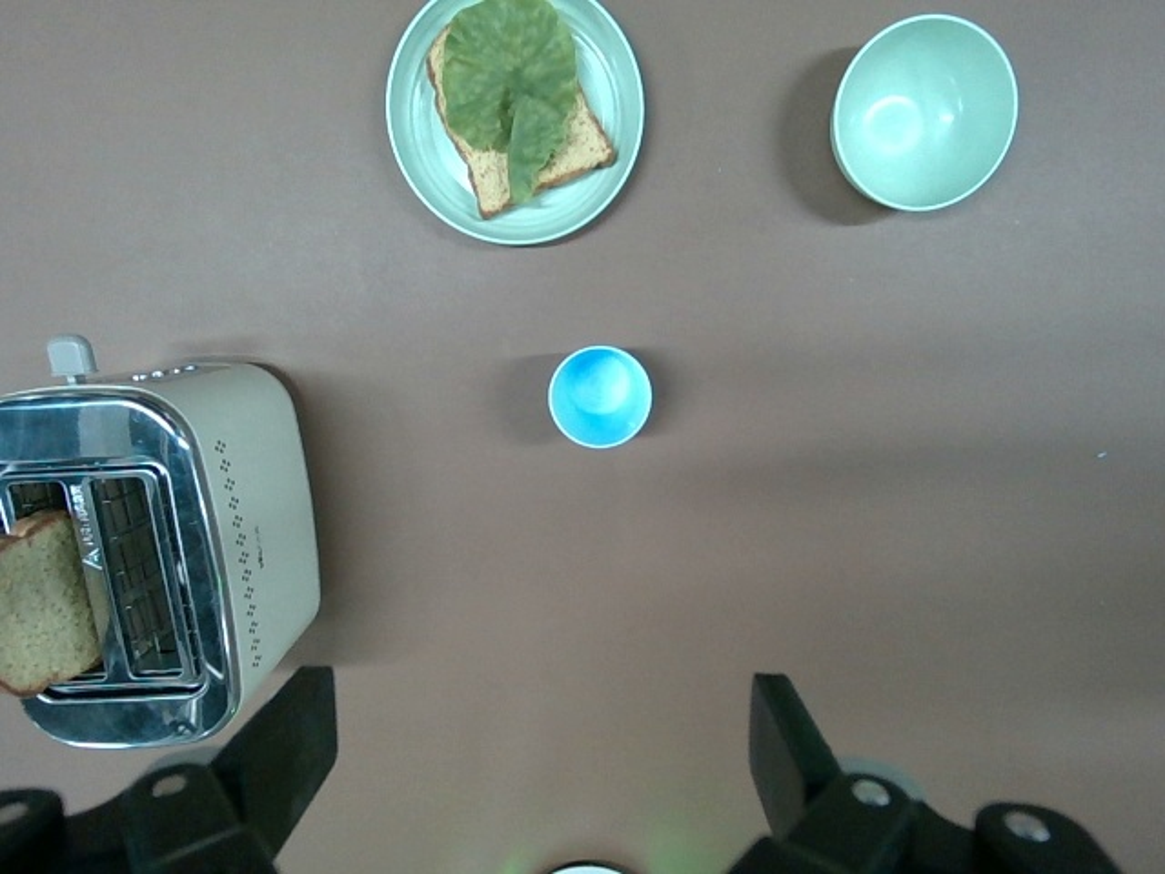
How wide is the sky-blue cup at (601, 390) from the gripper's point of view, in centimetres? 8 cm
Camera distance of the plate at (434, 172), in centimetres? 56 cm
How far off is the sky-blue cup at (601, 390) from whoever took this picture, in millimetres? 603 mm
